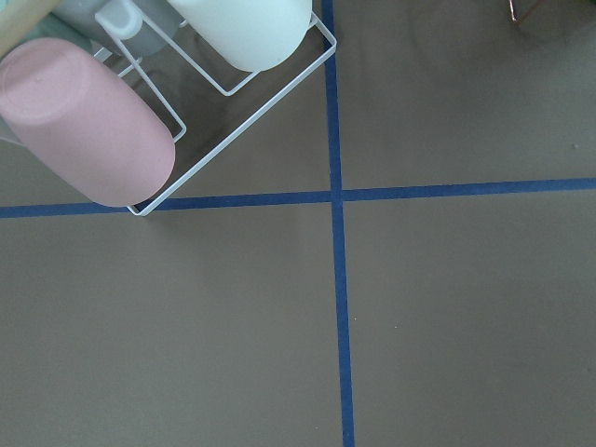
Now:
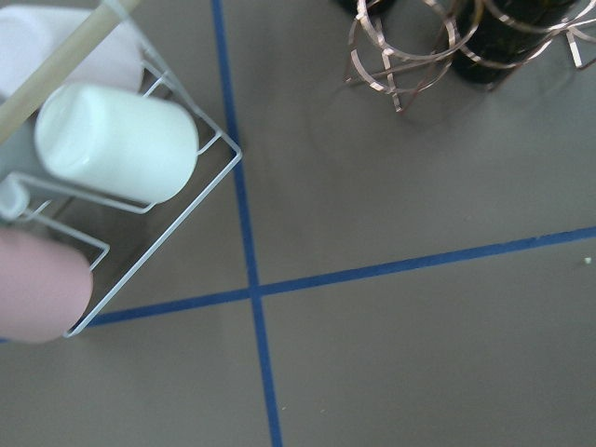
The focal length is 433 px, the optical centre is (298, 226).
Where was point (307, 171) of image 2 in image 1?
[407, 74]
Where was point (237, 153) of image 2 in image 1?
[331, 44]
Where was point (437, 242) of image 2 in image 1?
[537, 166]
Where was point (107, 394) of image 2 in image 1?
[168, 284]
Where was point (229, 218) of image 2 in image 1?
[316, 115]
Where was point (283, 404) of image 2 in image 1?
[353, 316]
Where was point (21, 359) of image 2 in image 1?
[80, 238]
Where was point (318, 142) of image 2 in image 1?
[422, 43]
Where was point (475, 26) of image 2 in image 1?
out of view
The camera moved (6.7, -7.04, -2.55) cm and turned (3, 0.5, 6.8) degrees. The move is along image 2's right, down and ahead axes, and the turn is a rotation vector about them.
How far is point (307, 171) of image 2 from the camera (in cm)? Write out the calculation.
Same point in image 1: (407, 74)
Lens distortion: small
With the camera's turn undone = (407, 74) rotated by (-3, -0.5, -6.8) degrees = (384, 88)
Disparity in y = 88 − 171 = -83 px
Pixels from centre = 88 − 226 = -138 px
Depth = (focal length × move down − pixels from centre × move ahead) / disparity = (433 × (-7.04) − (-138) × (-2.55)) / (-83) = (-3048.32 − 351.9) / (-83) = -3400.22 / (-83) = 41.0 cm
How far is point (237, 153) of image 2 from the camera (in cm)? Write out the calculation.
Same point in image 1: (331, 44)
Lens distortion: small
With the camera's turn undone = (331, 44) rotated by (-3, -0.5, -6.8) degrees = (307, 68)
Disparity in y = 68 − 153 = -85 px
Pixels from centre = 68 − 226 = -158 px
Depth = (focal length × move down − pixels from centre × move ahead) / disparity = (433 × (-7.04) − (-158) × (-2.55)) / (-85) = (-3048.32 − 402.9) / (-85) = -3451.22 / (-85) = 40.6 cm
